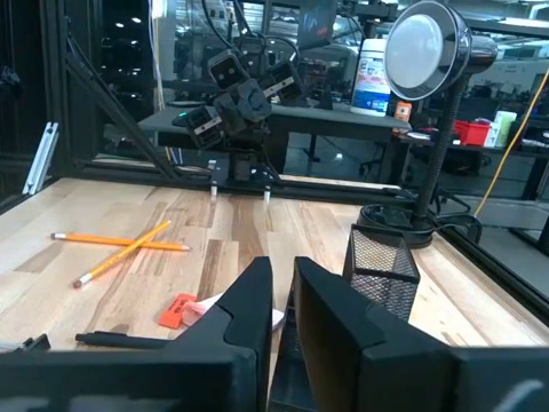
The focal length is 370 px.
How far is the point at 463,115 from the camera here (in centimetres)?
257.7

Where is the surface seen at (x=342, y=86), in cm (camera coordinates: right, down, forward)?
(21.2, -37.6, 118.0)

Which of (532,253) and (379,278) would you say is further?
(532,253)

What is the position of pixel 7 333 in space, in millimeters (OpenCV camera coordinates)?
(-234, 112, 307)

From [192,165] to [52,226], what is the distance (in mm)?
403

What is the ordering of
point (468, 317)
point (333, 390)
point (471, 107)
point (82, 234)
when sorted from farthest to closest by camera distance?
point (471, 107) → point (82, 234) → point (468, 317) → point (333, 390)

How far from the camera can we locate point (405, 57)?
1.738 ft

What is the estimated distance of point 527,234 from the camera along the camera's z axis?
10.607 ft

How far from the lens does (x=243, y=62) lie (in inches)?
22.79

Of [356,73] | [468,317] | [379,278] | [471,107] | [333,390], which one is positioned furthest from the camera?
[471,107]

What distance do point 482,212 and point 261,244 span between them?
11.607 feet

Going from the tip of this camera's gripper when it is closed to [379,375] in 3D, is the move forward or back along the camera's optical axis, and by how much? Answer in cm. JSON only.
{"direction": "back", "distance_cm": 5.7}

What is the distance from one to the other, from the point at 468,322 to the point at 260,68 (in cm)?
45.4

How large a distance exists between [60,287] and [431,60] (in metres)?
0.530

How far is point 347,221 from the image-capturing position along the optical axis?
681mm

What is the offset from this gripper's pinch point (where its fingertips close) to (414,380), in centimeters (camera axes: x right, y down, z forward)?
(1.3, 0.2, -6.6)

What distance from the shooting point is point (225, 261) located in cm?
48.5

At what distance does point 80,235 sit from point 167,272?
0.513ft

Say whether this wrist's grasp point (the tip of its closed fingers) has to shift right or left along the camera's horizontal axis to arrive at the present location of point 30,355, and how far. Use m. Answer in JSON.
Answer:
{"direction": "left", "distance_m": 0.027}

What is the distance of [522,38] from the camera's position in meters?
3.544

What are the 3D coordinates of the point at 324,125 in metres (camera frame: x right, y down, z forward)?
(0.138, -0.227, 1.053)

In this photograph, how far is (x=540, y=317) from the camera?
1.483 feet

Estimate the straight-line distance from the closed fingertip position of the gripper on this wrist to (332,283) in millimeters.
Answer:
26

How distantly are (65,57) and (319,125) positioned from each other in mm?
653

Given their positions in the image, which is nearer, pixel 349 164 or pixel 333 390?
pixel 333 390

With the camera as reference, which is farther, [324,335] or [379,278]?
[379,278]

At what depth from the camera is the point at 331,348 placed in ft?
0.238
